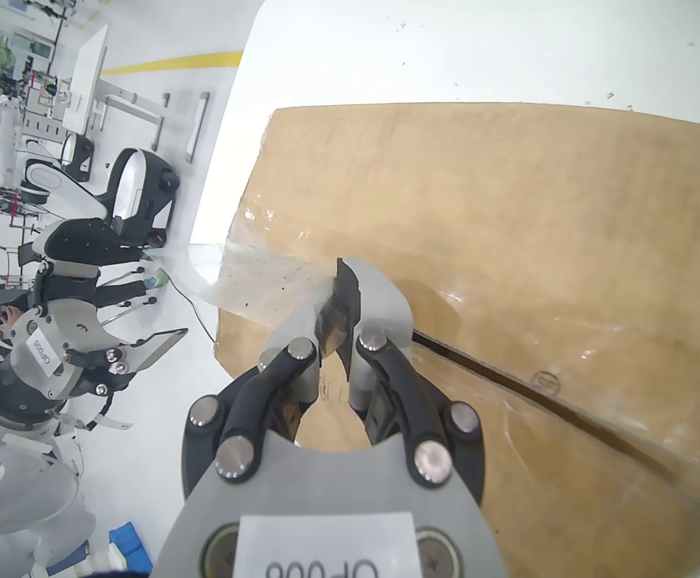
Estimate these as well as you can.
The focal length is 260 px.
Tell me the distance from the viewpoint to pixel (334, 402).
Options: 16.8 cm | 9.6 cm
16.8 cm
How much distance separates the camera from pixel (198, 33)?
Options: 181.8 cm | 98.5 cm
181.8 cm
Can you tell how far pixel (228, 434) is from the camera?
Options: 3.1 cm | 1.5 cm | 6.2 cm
6.2 cm
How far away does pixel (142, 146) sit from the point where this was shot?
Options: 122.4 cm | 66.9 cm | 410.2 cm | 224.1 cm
224.1 cm
